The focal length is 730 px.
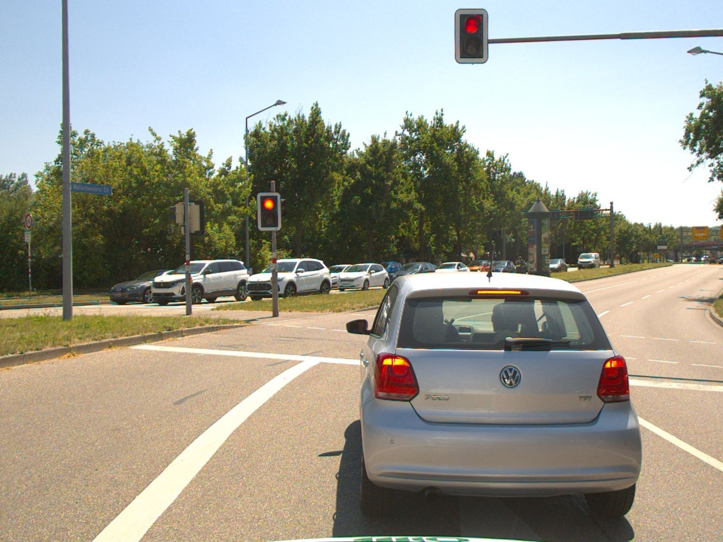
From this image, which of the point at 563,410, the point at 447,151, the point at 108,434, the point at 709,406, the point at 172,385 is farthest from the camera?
the point at 447,151

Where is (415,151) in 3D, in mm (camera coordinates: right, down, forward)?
(4489, -9595, 61165)

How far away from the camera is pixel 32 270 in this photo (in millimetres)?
37865

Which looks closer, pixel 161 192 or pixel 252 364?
pixel 252 364

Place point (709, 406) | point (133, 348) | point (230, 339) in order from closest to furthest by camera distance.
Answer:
point (709, 406), point (133, 348), point (230, 339)

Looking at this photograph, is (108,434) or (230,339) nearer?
(108,434)

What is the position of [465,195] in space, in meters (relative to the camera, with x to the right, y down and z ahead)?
(8.49, -5.87, 59.64)

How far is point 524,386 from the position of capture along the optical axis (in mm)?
3892

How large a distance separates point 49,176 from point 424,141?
3143 centimetres

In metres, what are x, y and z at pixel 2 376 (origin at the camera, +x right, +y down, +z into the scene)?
(-4.84, 1.35, 9.90)

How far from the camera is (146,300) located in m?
30.0

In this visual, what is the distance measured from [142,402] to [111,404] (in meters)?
0.32

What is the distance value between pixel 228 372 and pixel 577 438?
279 inches

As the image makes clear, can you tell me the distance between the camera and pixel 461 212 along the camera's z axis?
60286 millimetres

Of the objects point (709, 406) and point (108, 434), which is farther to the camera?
point (709, 406)

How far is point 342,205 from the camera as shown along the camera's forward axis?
54579 mm

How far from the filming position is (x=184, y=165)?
37.5 m

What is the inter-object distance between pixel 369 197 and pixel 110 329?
41.9m

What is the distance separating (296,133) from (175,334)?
102ft

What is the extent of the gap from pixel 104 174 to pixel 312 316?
21.5 metres

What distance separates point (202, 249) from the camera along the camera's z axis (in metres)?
47.0

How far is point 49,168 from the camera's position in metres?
38.9

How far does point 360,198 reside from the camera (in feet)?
187
